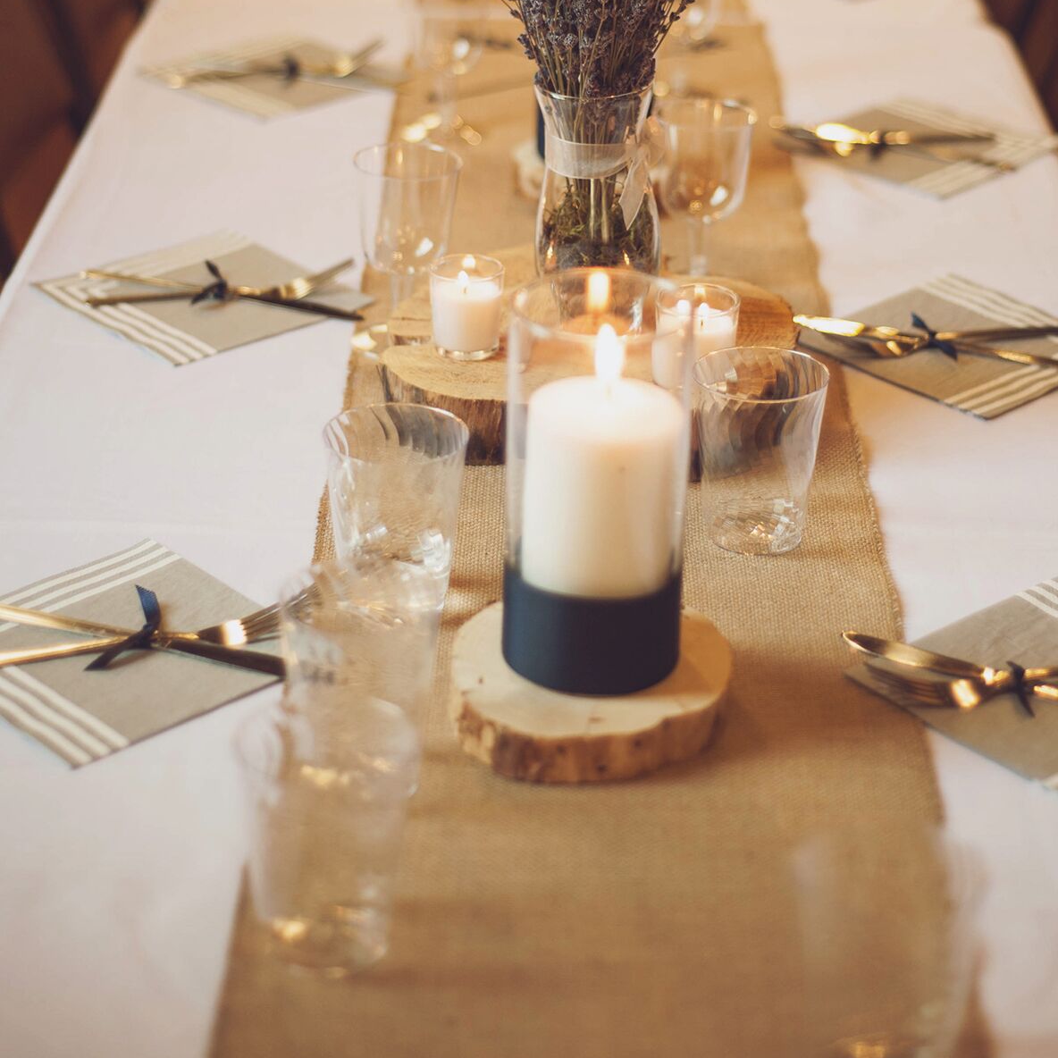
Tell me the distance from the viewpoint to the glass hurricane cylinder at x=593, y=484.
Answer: 4.0 feet
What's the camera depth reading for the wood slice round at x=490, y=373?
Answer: 5.1 feet
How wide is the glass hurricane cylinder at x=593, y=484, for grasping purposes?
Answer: 0.3 feet
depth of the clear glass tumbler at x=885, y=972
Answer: 3.6 feet
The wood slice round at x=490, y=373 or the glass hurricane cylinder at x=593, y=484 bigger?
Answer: the wood slice round
